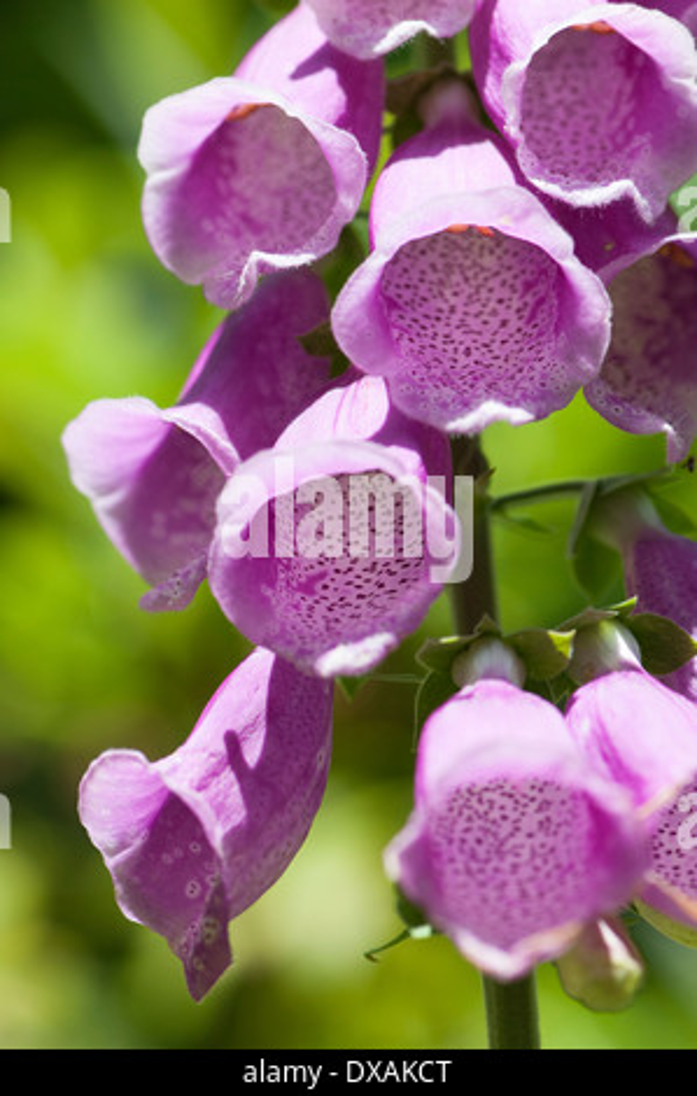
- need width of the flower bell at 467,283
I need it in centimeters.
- around 2.9 cm
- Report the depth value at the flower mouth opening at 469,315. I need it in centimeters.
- around 28.8 cm
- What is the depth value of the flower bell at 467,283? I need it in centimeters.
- around 29.0 cm
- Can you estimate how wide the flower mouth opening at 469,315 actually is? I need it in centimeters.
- around 2.2 cm
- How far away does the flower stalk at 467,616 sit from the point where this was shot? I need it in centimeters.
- around 31.0 cm
